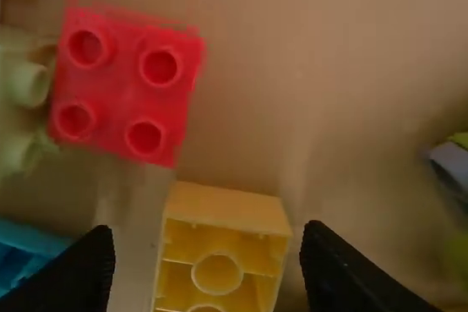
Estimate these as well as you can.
1. Teleop here, how wide is the red block at x=126, y=69 so I can set the jaws? Answer in centimetres. Leave out the unit.
3.1
